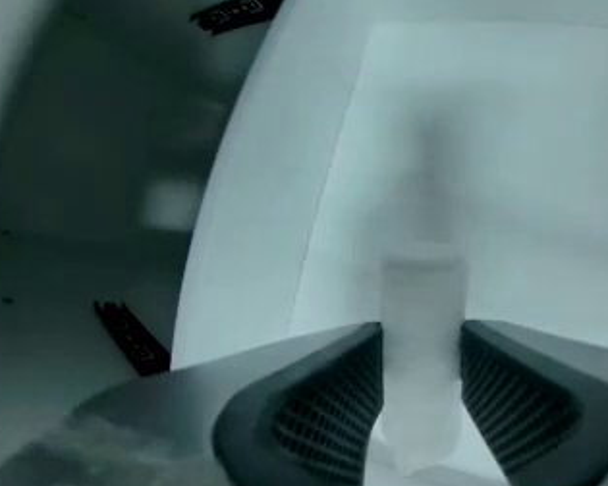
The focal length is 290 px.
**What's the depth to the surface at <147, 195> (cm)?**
46.6

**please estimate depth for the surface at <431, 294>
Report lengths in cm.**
10.2

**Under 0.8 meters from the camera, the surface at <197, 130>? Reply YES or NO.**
YES

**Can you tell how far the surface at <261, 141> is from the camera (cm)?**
15.4

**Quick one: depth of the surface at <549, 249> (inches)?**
4.7

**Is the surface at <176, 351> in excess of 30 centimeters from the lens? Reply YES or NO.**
NO

